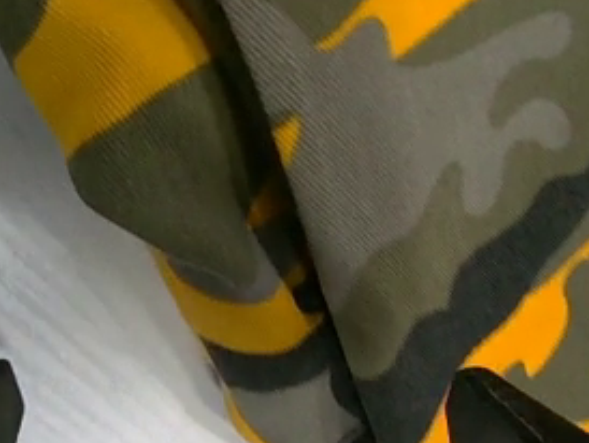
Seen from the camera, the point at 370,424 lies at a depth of 18.6 cm.
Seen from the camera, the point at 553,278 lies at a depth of 18.5 cm.
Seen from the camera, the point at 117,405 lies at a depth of 17.6 cm.
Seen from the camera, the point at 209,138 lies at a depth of 12.7 cm.
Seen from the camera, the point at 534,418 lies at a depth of 11.1 cm.
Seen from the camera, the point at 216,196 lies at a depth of 13.1 cm.
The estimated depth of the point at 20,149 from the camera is 14.1 cm.
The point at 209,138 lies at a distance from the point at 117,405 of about 7.6 cm.
